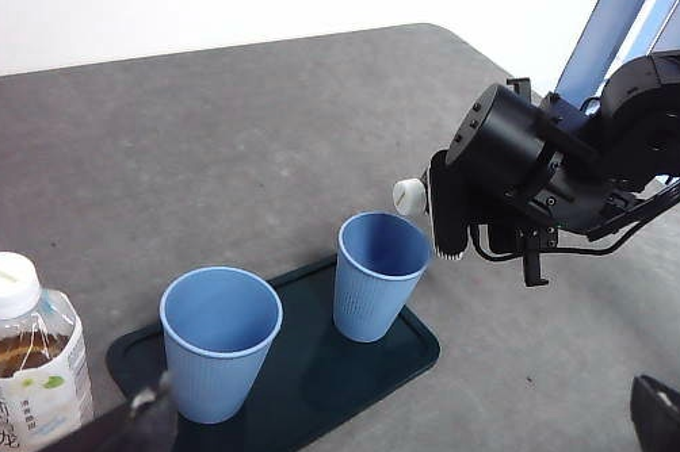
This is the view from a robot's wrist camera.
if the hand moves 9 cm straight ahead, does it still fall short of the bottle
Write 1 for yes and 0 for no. 1
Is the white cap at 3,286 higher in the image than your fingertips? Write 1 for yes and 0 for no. 1
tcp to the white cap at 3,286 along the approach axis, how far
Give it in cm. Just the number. 16.3
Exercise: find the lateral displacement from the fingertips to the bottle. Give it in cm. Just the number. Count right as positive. -19.2
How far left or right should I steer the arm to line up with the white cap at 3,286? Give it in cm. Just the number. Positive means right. -19.1
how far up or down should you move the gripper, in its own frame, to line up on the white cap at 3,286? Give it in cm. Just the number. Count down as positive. 4.7
